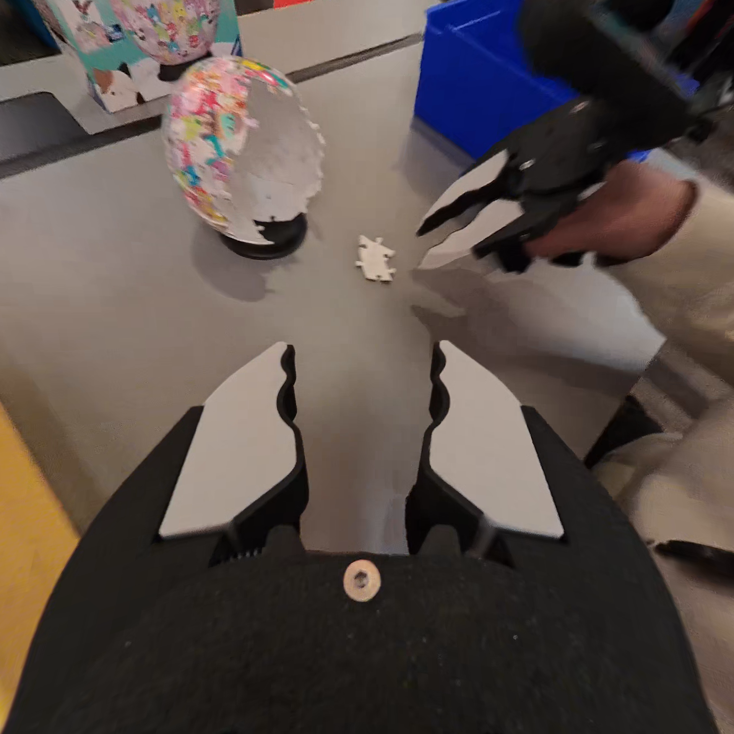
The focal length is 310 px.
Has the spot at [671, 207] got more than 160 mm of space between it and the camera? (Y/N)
Y

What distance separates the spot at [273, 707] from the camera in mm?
38 mm

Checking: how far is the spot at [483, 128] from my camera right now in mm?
388 mm

